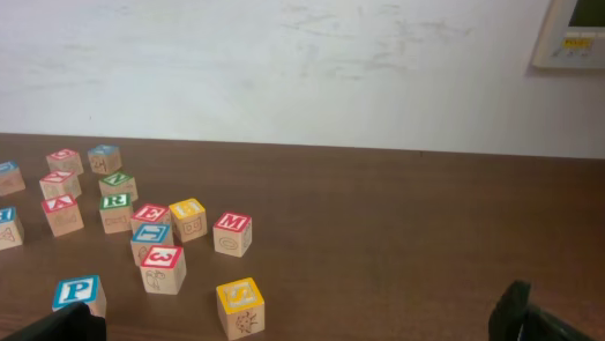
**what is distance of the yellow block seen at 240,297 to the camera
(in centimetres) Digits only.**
29.0

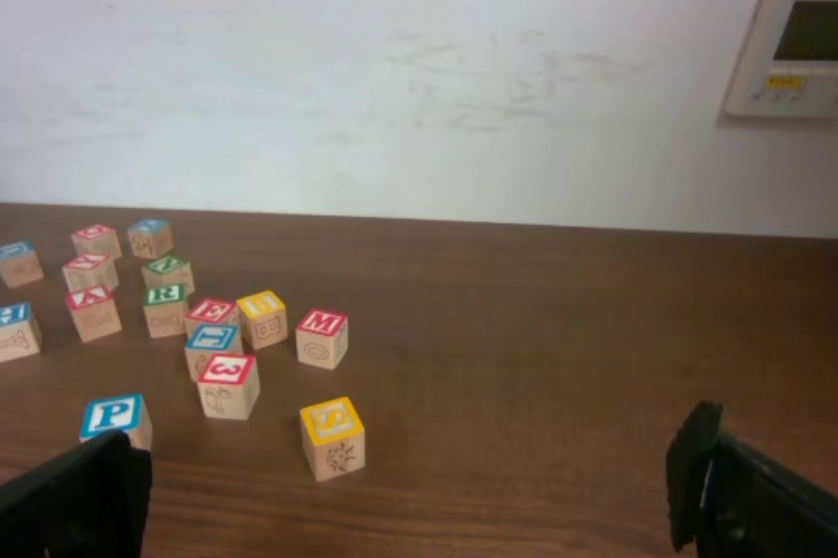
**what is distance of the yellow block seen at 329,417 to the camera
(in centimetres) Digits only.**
29.5

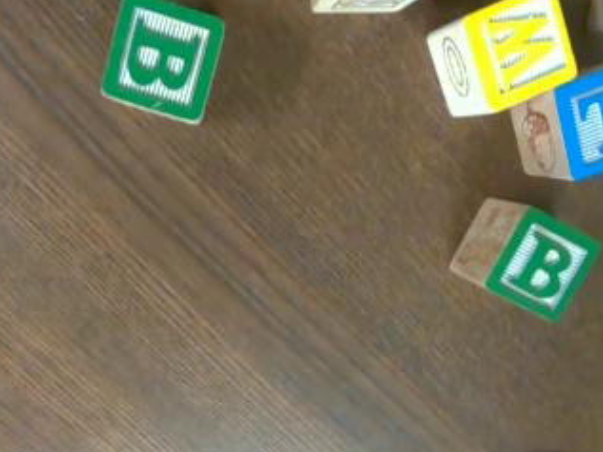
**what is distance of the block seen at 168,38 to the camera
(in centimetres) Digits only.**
17.8

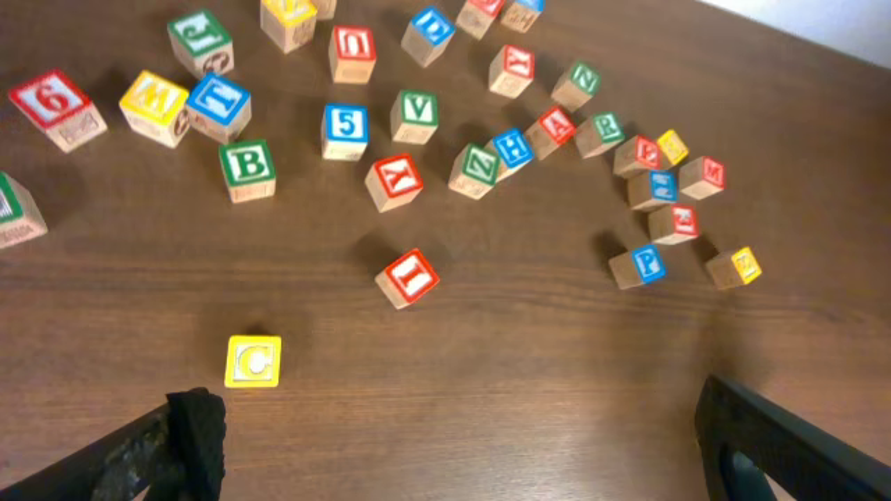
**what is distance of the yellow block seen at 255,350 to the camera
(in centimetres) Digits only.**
27.3

